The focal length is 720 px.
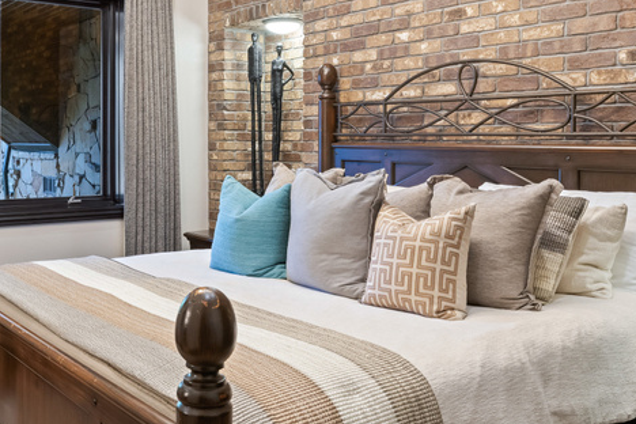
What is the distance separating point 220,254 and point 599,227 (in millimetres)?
1360

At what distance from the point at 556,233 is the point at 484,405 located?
854 millimetres

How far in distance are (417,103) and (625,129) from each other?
97 cm

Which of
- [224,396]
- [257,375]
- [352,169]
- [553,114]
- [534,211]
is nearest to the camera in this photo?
[224,396]

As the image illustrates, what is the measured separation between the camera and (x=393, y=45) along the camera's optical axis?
3584 millimetres

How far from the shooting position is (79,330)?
1.93 m

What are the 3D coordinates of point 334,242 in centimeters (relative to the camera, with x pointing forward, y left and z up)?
(256, -5, -10)

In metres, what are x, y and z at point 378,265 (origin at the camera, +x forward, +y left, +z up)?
(2.37, -0.18, -0.17)

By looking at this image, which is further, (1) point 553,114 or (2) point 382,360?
(1) point 553,114

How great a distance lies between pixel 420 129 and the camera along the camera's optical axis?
11.4 ft

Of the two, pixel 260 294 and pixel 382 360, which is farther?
pixel 260 294

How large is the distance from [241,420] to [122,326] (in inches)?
27.2

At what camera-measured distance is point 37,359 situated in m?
1.88

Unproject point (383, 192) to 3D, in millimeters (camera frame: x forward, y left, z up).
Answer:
(2663, -228, 76)

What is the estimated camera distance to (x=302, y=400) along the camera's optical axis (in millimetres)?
1527

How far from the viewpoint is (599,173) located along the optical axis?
2820 mm

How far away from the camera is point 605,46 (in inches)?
112

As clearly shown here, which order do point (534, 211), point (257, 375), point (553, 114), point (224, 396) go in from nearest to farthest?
1. point (224, 396)
2. point (257, 375)
3. point (534, 211)
4. point (553, 114)

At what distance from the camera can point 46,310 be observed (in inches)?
83.8

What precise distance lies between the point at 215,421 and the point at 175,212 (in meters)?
3.38

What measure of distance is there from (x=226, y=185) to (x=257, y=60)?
1.46 m

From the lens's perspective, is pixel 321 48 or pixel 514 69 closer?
pixel 514 69

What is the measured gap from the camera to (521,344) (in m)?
2.02
